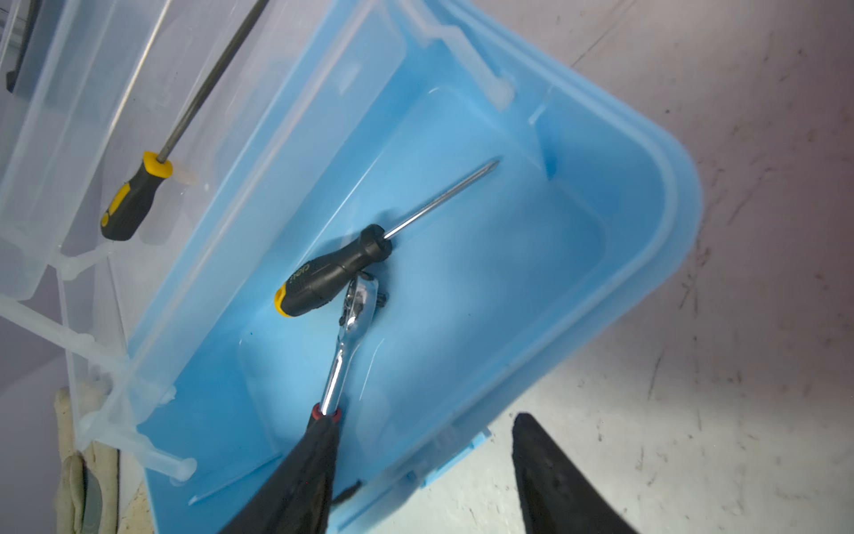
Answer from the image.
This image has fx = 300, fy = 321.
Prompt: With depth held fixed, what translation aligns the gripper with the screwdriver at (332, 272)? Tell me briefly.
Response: Adjust 5.6 centimeters to the left and 0.0 centimeters up.

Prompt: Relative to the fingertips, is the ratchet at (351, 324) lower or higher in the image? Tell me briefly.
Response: In the image, the ratchet at (351, 324) appears higher than the fingertips.

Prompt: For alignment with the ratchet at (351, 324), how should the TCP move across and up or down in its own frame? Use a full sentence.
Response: The gripper should go 4.4 centimeters to the left and 2.5 centimeters down.

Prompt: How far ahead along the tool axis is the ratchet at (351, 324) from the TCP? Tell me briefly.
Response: The ratchet at (351, 324): 8.5 centimeters.

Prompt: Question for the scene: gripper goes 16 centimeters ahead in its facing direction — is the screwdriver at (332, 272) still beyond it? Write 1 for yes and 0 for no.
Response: 0

